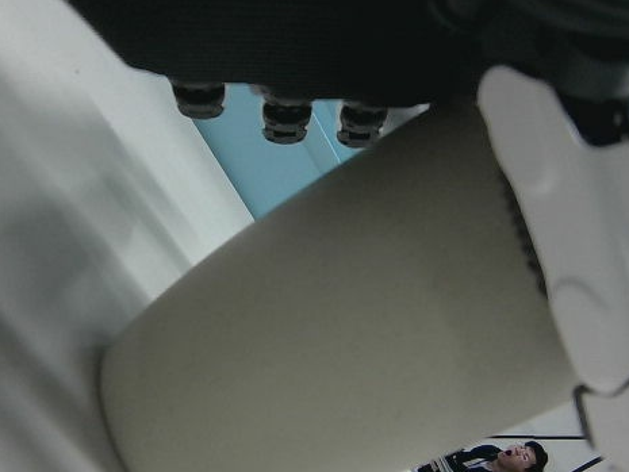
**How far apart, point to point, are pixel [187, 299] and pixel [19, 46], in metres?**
~0.139 metres

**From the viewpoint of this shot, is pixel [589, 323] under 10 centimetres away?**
yes

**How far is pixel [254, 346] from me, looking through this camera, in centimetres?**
~11.7 centimetres

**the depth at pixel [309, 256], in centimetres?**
~11.4 centimetres

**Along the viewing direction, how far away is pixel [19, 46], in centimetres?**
~21.6 centimetres

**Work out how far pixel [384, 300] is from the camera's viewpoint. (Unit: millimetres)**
~107 millimetres

